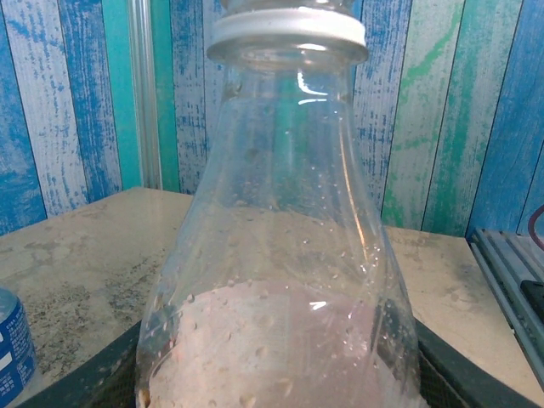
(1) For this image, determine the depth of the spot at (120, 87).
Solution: 28.4 inches
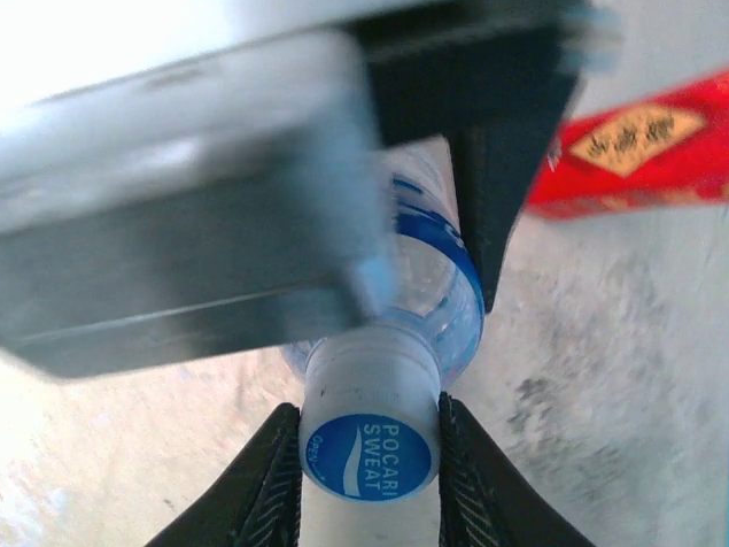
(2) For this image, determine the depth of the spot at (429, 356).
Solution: 4.1 inches
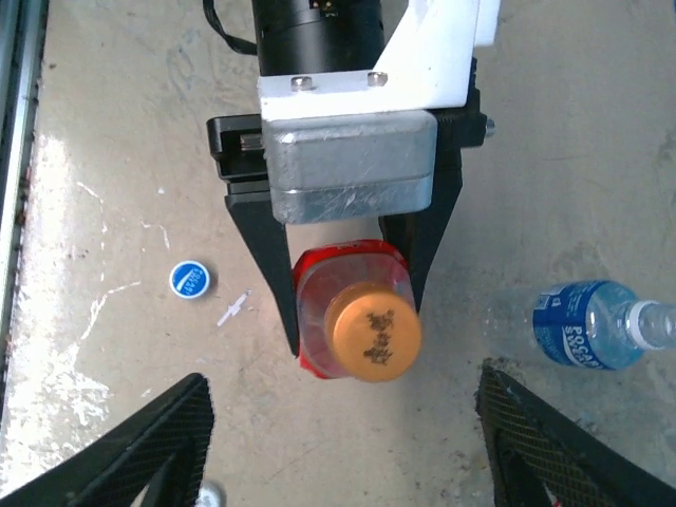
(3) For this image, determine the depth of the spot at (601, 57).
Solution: 19.3 inches
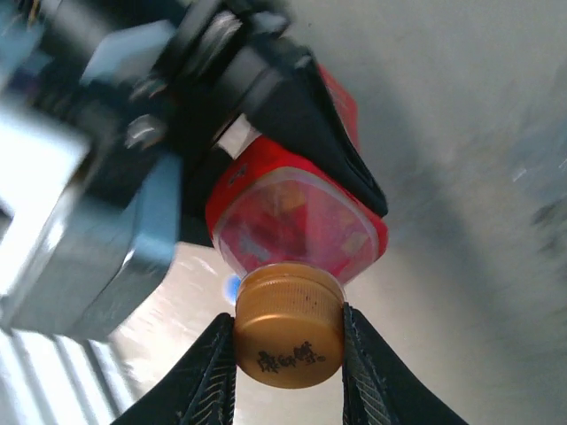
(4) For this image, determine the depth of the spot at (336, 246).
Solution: 4.7 inches
